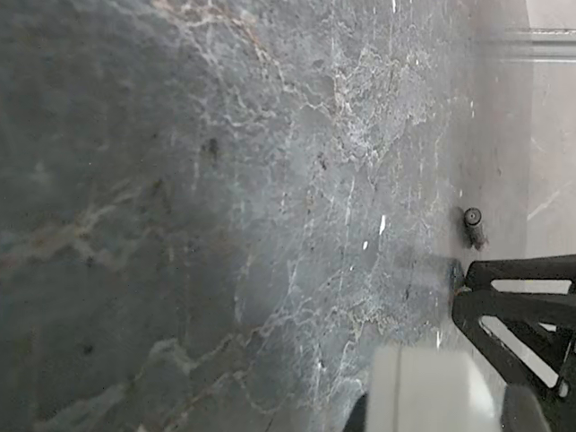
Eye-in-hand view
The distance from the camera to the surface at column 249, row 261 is 13 centimeters.
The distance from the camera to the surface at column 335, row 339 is 17 centimeters.
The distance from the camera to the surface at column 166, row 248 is 11 centimeters.
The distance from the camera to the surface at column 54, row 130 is 8 centimeters.
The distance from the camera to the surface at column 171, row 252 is 11 centimeters.
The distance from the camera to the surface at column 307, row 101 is 14 centimeters.
